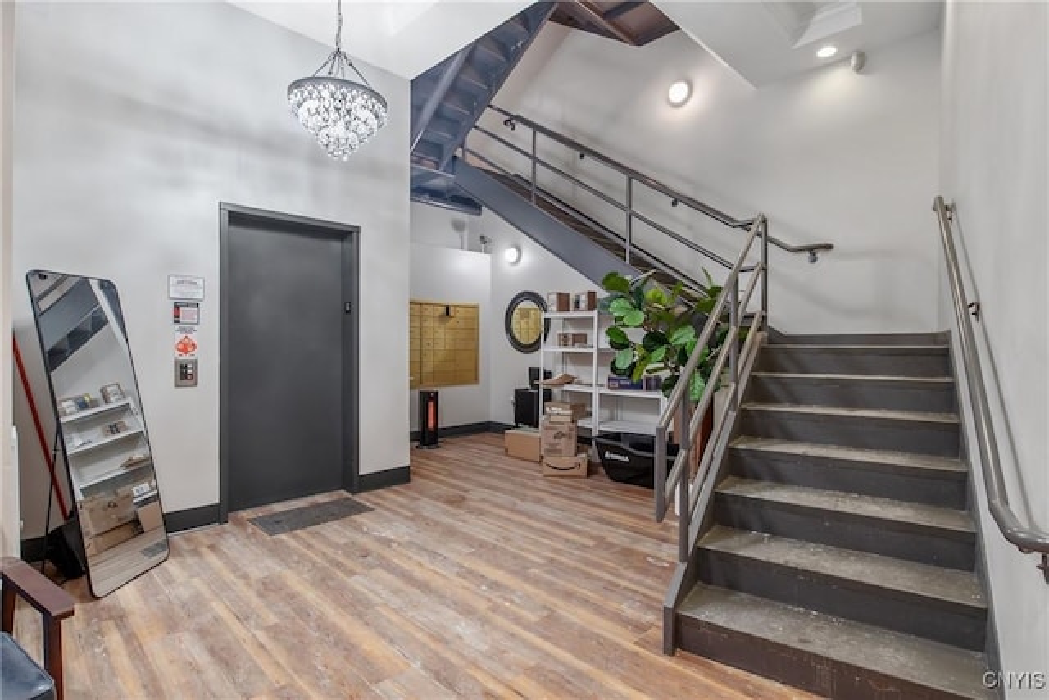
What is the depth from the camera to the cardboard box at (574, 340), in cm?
608.6
